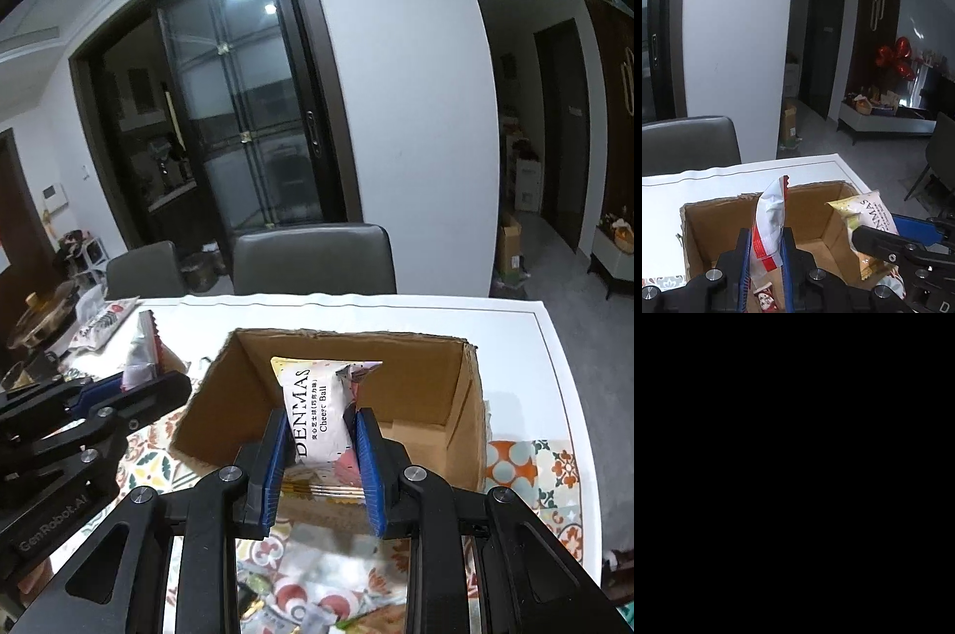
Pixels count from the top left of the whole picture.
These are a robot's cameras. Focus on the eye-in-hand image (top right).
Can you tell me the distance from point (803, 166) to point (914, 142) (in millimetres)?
2888

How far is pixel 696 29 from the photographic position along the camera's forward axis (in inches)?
35.14

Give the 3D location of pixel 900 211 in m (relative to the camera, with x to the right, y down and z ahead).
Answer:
(0.854, 0.418, 1.586)

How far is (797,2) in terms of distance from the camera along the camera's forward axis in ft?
9.40

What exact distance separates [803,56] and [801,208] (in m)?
3.41

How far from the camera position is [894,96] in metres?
2.39

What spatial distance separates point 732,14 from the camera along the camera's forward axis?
0.93 meters

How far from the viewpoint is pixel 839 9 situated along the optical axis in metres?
2.20

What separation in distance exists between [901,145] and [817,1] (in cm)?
236.3

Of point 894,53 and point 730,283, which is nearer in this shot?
point 730,283

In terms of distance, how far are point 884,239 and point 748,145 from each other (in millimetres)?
1372

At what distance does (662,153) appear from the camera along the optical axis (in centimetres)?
49.3

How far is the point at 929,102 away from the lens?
10.062 ft

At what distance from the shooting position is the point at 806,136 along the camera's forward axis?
2384 mm

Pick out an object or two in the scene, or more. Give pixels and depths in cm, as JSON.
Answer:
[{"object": "red-and-white snack packet", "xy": [769, 222], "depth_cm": 12.0}]

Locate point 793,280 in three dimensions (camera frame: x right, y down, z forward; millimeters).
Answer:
(-1, 51, 78)

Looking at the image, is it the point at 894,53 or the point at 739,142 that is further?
the point at 894,53

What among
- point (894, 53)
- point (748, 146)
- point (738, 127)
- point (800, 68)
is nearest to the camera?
point (738, 127)
